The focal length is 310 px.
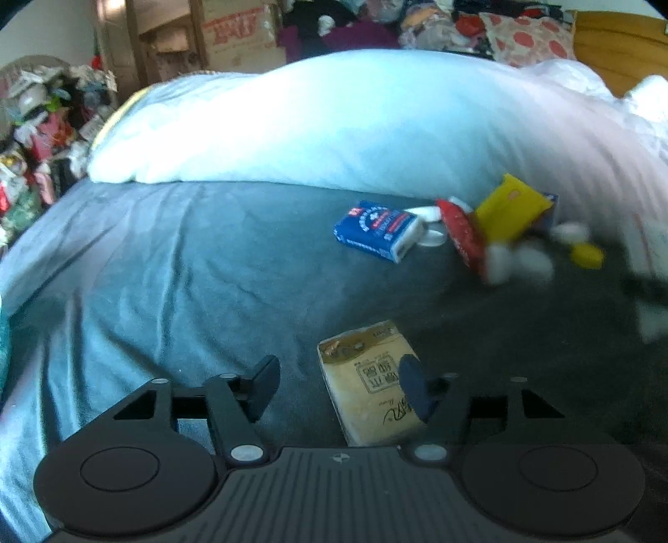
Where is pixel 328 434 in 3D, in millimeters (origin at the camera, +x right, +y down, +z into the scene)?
(-8, 82, 162)

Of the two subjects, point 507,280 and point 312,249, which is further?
point 312,249

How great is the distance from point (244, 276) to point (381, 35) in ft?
5.338

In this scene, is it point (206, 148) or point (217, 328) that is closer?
point (217, 328)

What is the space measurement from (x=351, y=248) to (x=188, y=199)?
297mm

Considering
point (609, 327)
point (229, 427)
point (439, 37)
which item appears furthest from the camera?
point (439, 37)

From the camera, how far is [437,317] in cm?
22.7

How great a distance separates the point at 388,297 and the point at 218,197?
31.1cm

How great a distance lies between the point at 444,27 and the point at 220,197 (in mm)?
1541

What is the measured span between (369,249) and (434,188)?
0.142m

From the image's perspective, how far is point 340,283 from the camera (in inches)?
10.32

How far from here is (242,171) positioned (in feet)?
1.455

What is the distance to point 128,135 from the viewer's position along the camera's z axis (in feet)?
2.008

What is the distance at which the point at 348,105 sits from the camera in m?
0.357

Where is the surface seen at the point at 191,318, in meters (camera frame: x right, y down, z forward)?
(-0.125, 0.027, 0.239)

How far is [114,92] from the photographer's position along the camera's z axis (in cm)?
142.9

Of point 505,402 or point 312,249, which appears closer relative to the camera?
point 505,402

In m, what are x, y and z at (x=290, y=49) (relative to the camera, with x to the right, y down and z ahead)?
(-0.262, -1.199, 1.232)

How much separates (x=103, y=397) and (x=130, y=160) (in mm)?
598

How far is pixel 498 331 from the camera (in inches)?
8.34

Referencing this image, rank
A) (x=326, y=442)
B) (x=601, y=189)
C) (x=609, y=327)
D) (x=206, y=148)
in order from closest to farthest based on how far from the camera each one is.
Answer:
1. (x=326, y=442)
2. (x=609, y=327)
3. (x=601, y=189)
4. (x=206, y=148)

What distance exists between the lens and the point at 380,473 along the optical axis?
0.053 m

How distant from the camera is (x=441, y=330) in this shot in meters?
0.218
